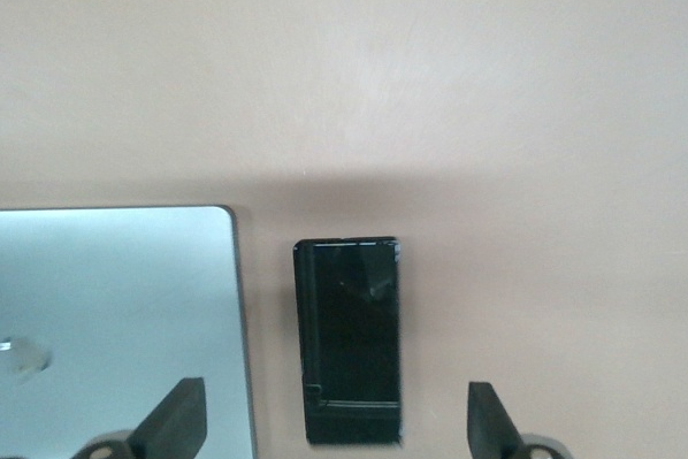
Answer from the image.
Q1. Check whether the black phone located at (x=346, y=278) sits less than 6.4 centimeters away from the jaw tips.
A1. no

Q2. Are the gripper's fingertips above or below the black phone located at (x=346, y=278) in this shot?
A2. below

